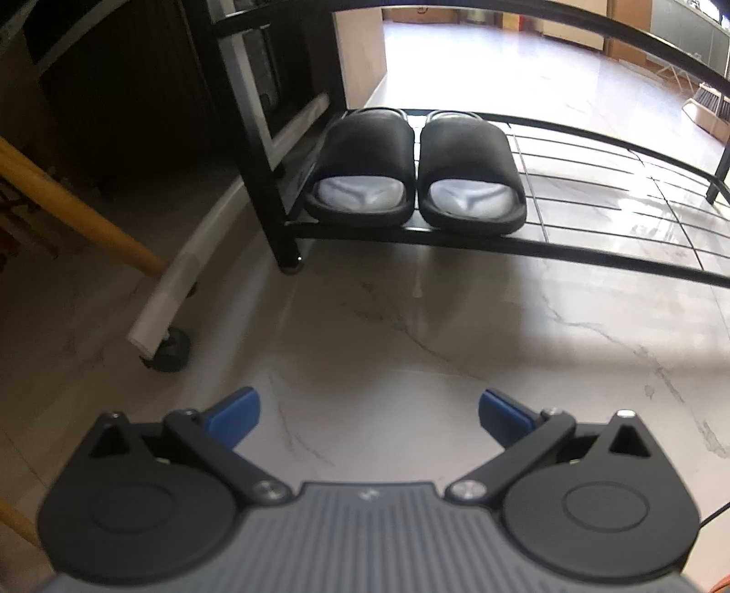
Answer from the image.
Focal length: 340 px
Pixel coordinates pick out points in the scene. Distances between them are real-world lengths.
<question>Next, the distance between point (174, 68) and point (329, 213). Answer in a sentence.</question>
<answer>The actual distance between point (174, 68) and point (329, 213) is close to 30.3 centimeters.</answer>
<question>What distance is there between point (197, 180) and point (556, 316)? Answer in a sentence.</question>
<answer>Point (556, 316) lies at a distance from point (197, 180) of about 57.5 centimeters.</answer>
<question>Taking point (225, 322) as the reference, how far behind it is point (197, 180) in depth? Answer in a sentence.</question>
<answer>Relative to the camera, point (197, 180) is deeper than point (225, 322) by 18.7 centimeters.</answer>
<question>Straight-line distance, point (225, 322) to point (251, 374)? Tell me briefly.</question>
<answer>Point (225, 322) and point (251, 374) sit about 7.0 centimeters from each other.</answer>
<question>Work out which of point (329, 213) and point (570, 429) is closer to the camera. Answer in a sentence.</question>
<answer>Point (329, 213) and point (570, 429) differ in depth, and the closer of them is point (570, 429).</answer>
